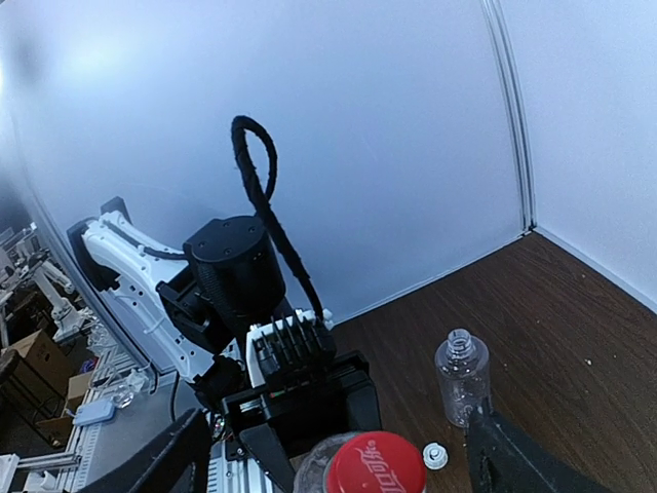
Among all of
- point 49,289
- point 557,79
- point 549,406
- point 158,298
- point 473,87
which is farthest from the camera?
point 49,289

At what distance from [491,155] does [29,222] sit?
101.7cm

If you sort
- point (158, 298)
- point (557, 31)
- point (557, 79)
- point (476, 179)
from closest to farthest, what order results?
point (158, 298) < point (557, 31) < point (557, 79) < point (476, 179)

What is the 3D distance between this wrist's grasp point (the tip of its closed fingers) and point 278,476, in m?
0.105

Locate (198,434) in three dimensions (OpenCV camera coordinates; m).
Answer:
(-0.036, 0.051, 0.079)

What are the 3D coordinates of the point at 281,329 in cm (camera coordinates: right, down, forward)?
(-2.4, 3.9, 15.6)

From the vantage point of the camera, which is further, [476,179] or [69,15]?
[476,179]

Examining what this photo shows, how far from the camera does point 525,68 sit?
58.9 centimetres

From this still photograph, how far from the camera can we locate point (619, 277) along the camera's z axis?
0.523 metres

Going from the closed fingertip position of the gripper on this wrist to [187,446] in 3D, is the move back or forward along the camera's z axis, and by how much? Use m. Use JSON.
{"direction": "back", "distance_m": 0.020}

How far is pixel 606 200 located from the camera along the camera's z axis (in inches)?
20.30

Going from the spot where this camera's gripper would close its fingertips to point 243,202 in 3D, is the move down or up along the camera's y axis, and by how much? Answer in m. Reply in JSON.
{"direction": "up", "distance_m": 0.131}

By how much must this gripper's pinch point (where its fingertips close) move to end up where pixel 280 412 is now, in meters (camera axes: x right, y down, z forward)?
(-0.033, 0.044, 0.096)

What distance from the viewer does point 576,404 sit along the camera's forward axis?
38.1 centimetres

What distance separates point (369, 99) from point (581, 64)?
0.403 metres

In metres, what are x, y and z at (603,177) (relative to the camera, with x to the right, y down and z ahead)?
(0.500, -0.124, 0.505)

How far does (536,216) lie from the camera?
2.525 ft

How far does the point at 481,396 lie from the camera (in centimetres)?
39.9

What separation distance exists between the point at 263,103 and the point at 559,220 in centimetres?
67.7

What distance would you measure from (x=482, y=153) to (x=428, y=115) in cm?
16.4

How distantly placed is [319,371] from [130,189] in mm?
546

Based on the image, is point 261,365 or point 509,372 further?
point 509,372

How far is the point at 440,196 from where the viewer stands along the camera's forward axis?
722mm

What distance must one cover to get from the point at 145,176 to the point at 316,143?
323mm

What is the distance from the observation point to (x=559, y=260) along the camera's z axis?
63.3 centimetres

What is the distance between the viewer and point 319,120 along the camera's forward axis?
0.604 meters
